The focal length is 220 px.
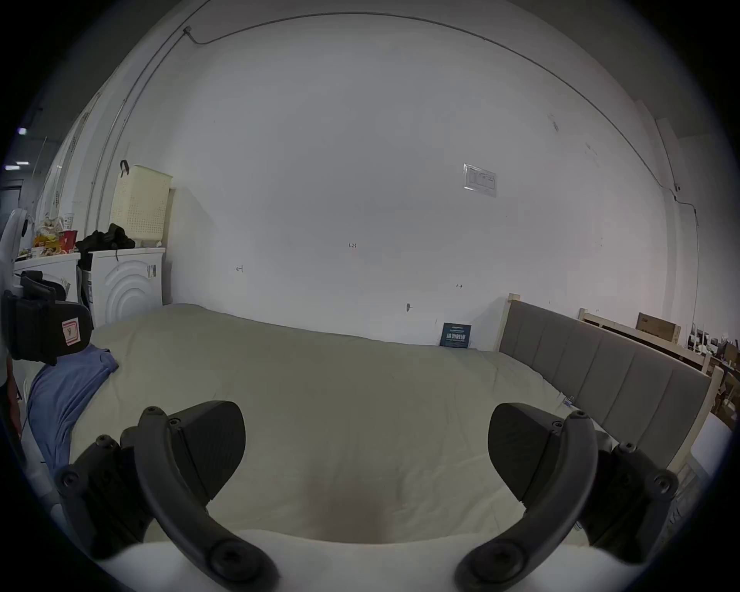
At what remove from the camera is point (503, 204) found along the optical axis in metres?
1.073

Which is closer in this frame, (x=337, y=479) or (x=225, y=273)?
(x=337, y=479)

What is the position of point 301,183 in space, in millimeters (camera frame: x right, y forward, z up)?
(-370, 1051, 614)

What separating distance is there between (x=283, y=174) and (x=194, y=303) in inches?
39.27

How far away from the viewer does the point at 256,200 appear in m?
1.059

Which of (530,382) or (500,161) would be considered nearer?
(530,382)

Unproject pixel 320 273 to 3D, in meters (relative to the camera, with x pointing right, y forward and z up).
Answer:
(-0.259, 1.127, 0.124)

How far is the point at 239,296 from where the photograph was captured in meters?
1.140

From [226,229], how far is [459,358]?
1457 mm

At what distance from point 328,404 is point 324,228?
0.862 metres

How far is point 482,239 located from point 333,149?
38.32 inches

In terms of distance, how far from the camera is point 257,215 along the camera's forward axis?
107.3 centimetres

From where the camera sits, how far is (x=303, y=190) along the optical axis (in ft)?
3.472

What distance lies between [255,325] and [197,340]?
351mm

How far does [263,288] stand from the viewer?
113.6cm

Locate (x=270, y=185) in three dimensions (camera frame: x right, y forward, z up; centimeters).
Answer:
(-56.0, 104.7, 62.5)

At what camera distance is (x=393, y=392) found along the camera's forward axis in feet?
2.084

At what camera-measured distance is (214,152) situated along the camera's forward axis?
99.1 centimetres

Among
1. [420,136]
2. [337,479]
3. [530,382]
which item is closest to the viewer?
[337,479]

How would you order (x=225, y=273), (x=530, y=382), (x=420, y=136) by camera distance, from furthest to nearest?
1. (x=225, y=273)
2. (x=420, y=136)
3. (x=530, y=382)

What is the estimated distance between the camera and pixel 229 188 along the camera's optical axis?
1.041m

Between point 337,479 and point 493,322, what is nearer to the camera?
point 337,479

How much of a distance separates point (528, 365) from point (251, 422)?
1.085 metres
